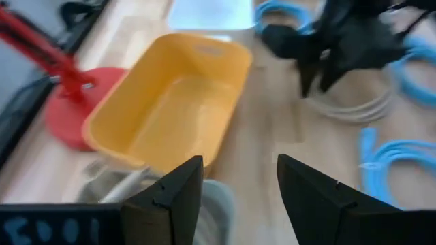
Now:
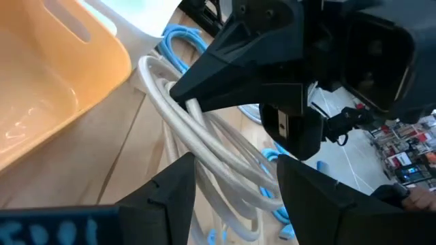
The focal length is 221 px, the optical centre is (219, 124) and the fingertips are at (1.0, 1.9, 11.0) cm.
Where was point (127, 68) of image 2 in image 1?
[250, 57]
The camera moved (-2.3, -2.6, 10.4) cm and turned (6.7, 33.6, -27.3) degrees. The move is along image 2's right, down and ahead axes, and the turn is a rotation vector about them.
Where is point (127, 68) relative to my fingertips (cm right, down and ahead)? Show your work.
Same point in image 1: (250, 57)
Lens distortion: small, but the parallax is too slight for a reliable depth
Depth by eye ≈ 18.0 cm
Right of the camera = (x − centre x) × depth ÷ focal length = (127 − 219) × 18.0 ÷ 221 = -7.5 cm
Down from the camera = (y − centre y) × depth ÷ focal length = (68 − 124) × 18.0 ÷ 221 = -4.6 cm
From the fingertips = (right, down, depth) − fingertips = (-7.5, -4.6, 18.0) − (1.0, 1.9, 11.0) = (-8.5, -6.5, 7.0) cm
Is that point where the fingertips would close? no
